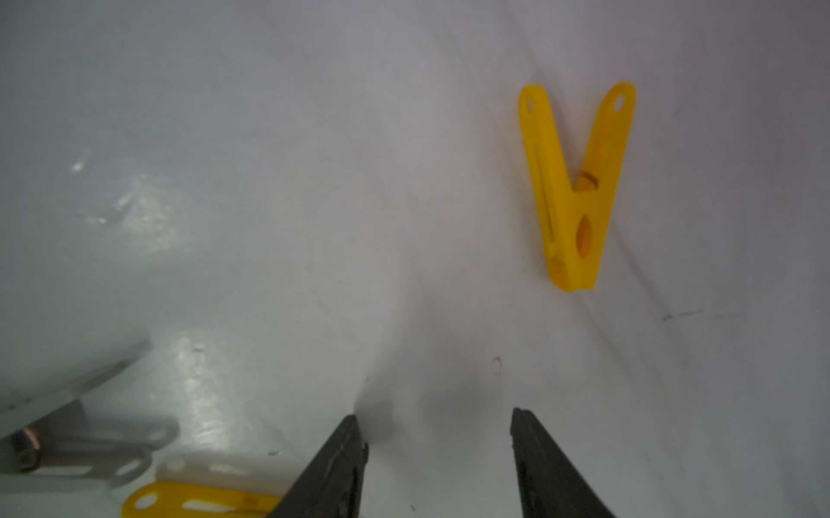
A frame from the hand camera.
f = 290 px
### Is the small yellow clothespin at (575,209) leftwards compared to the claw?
No

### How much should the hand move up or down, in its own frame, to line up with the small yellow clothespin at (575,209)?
Up by 6.3 cm

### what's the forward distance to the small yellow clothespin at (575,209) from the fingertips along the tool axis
Approximately 1.6 cm

